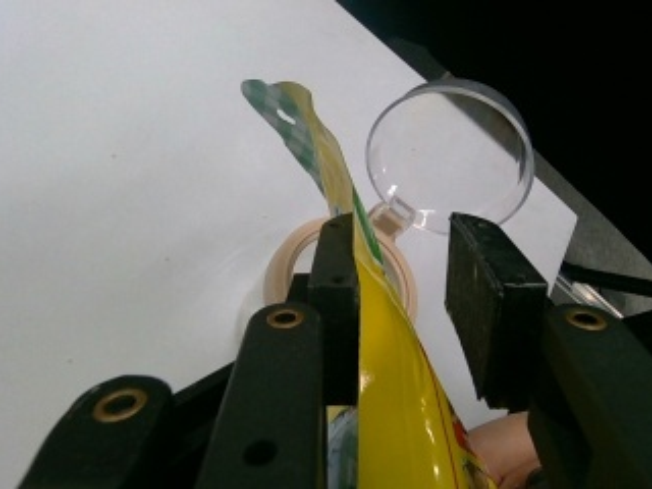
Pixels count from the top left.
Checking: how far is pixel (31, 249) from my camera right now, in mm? 264 millimetres
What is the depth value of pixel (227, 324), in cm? 28.5 centimetres
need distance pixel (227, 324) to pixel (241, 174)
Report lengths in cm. 11.3 centimetres
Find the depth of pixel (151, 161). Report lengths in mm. 311 millimetres
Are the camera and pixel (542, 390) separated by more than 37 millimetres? yes
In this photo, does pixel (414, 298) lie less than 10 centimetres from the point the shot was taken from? no
